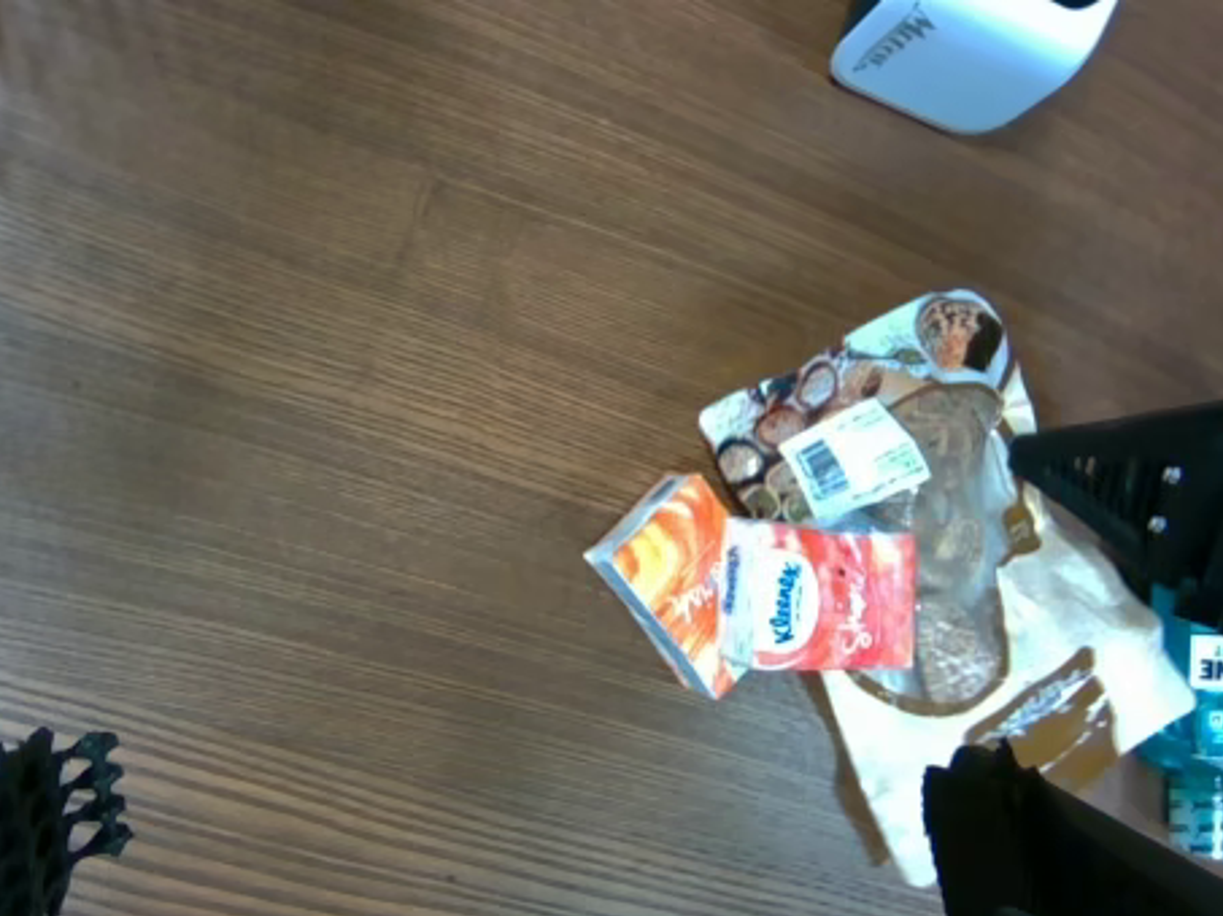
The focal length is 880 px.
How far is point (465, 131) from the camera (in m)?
0.341
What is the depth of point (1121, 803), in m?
0.411
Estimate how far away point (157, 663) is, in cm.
31.1
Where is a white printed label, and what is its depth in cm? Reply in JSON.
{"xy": [857, 463], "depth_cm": 35.1}
